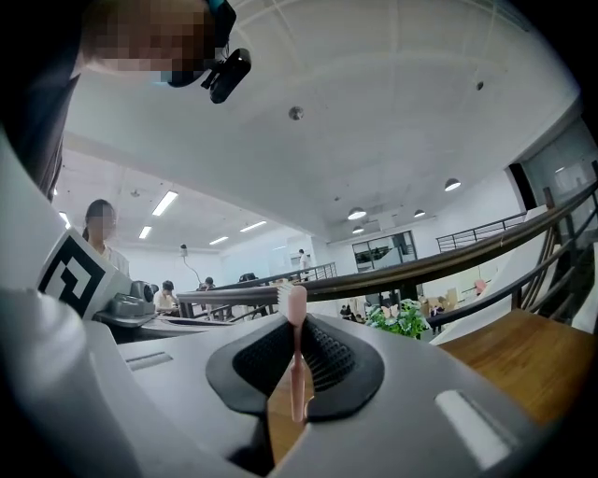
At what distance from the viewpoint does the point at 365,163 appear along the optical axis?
3333 millimetres

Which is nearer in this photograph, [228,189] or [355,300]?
[228,189]

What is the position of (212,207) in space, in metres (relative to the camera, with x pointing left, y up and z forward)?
(2.800, 1.085, 4.134)

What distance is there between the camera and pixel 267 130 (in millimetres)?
2120

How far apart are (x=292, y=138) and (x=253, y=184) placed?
1.238 meters

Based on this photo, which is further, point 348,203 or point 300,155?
point 348,203

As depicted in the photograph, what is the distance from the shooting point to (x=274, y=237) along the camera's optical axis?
228.39 inches

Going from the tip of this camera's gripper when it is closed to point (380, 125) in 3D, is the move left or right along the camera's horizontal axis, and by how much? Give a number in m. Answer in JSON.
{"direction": "right", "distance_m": 1.724}

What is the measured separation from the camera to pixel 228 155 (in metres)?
1.756

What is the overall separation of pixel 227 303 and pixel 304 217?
369.5cm

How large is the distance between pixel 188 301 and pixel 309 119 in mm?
3059

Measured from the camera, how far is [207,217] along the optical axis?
14.965 feet

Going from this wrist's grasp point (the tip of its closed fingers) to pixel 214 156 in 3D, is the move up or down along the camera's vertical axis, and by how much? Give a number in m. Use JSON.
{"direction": "up", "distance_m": 1.166}

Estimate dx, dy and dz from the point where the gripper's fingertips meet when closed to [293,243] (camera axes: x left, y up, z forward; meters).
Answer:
(0.178, -0.037, 5.414)

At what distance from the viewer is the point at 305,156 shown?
2892 mm

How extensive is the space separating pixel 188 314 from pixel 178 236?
18.707 ft

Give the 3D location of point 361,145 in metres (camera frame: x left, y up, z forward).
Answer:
(-1.443, 2.214, 2.741)

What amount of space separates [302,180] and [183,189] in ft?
10.503

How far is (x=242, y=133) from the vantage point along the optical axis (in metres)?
2.006

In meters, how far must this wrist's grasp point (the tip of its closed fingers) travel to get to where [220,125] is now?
2.586

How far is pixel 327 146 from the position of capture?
8.879ft

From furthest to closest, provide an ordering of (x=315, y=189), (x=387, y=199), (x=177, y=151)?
(x=387, y=199) → (x=315, y=189) → (x=177, y=151)

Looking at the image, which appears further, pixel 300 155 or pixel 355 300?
pixel 355 300

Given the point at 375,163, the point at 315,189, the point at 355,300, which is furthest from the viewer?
the point at 355,300

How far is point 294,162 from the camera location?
3043 millimetres

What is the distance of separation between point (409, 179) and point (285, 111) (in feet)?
15.902

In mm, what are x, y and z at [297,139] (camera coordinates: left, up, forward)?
(19, 2008, 2445)
